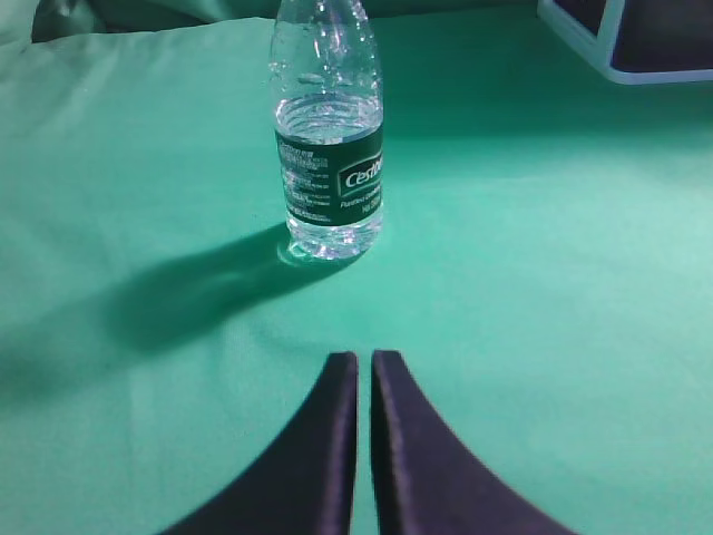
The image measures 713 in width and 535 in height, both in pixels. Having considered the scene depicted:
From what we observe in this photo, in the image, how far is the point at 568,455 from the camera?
23.7cm

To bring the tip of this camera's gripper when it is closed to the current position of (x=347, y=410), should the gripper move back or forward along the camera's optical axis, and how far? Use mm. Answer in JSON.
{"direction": "back", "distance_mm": 30}

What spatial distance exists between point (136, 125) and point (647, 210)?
41.1 cm

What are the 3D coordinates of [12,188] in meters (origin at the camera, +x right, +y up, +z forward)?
(-0.255, 0.045, 0.410)

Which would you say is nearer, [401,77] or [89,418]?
[89,418]

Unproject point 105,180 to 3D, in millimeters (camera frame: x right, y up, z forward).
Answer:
(-190, 52, 417)

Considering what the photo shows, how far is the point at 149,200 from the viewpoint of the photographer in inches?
15.55

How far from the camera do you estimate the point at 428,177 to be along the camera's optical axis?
403 mm

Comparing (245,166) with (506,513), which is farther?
(245,166)

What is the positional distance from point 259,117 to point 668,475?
399 millimetres

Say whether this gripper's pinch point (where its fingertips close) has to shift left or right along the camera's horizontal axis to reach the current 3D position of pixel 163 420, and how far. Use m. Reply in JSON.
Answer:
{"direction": "left", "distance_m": 0.093}

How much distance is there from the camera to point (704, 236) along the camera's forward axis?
1.122 ft

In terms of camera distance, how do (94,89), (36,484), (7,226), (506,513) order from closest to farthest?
(506,513) → (36,484) → (7,226) → (94,89)

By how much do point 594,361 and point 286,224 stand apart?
20.3 centimetres

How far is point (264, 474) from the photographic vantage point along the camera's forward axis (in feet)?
0.238

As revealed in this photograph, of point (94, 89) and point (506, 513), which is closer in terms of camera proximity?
point (506, 513)

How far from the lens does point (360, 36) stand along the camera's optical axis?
0.264 m

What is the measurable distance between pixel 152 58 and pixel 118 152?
0.656ft

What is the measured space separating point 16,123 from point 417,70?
14.73 inches

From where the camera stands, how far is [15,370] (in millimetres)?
283

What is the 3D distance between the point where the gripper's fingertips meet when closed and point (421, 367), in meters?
0.159

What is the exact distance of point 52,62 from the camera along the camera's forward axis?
23.31 inches

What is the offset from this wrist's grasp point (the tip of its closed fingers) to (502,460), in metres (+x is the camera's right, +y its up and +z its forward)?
(0.060, -0.059, 0.116)

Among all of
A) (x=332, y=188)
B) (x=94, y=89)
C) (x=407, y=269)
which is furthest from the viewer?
(x=94, y=89)

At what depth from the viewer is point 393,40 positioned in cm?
61.4

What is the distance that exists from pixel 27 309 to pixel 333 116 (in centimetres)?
20.7

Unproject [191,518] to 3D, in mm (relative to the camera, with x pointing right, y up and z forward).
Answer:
(-19, -30, 62)
